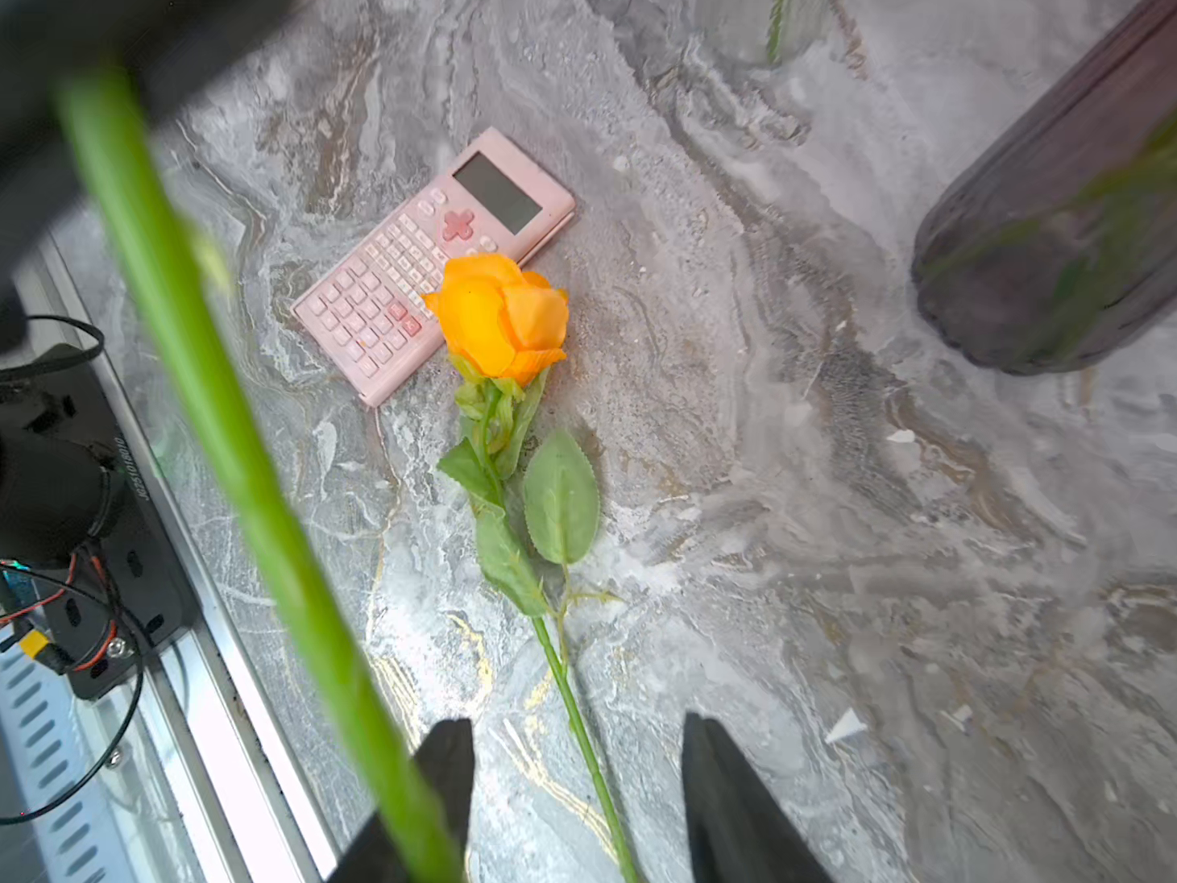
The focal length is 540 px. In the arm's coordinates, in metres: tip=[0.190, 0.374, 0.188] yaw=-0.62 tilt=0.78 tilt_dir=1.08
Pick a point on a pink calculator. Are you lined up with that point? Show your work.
Pink calculator: at (428, 264)
Spot straight below the gripper: (631, 670)
Offset right in the image ≈ -0.112 m
Offset up in the image ≈ 0.204 m
Image right, in the arm's axes = (cos(yaw), sin(yaw)) = (cos(-0.62), sin(-0.62)) = (0.814, -0.581)
Image up, in the arm's axes = (-sin(yaw), cos(yaw)) = (0.581, 0.814)
Move = offset right · image right + offset up · image up = -0.112 · (0.814, -0.581) + 0.204 · (0.581, 0.814) = (0.027, 0.231) m
Target = tip + move = (0.190, 0.374) + (0.027, 0.231) = (0.217, 0.605) m
Length of the move = √(0.027² + 0.231²) = 0.233 m
Lined up (within 0.02 m)? 0.233 ≥ 0.02, so no
